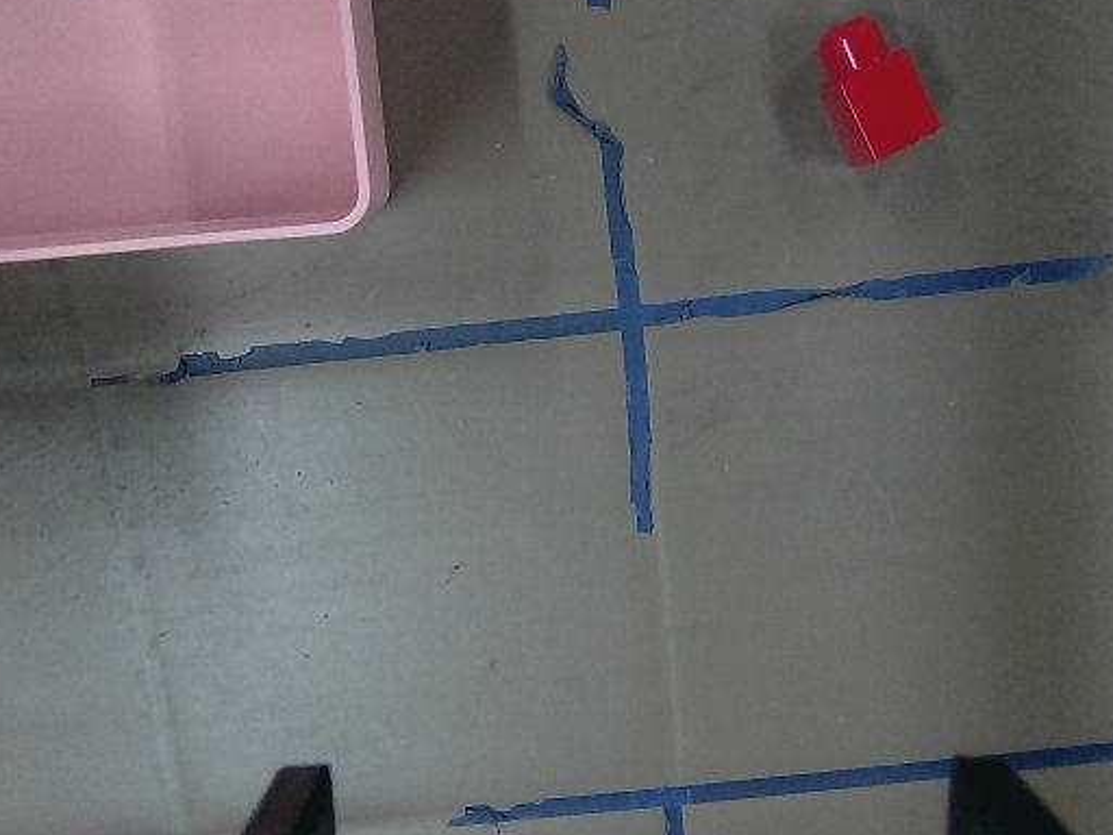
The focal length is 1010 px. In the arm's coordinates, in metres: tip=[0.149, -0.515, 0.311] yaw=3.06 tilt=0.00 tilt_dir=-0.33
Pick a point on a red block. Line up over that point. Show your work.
Red block: at (877, 88)
Where the gripper would land: (589, 468)
Gap right in the image ≈ 0.120 m
Gap up in the image ≈ 0.161 m
Image right, in the arm's axes = (cos(yaw), sin(yaw)) = (cos(3.06), sin(3.06)) = (-0.997, 0.082)
Image up, in the arm's axes = (-sin(yaw), cos(yaw)) = (-0.082, -0.997)
Move = gap right · image right + gap up · image up = 0.120 · (-0.997, 0.082) + 0.161 · (-0.082, -0.997) = (-0.133, -0.151) m
New position = tip + move = (0.149, -0.515) + (-0.133, -0.151) = (0.016, -0.666) m
Length of the move = √((-0.133)² + (-0.151)²) = 0.201 m
Lined up before moving (within 0.02 m)? 0.201 ≥ 0.02, so no
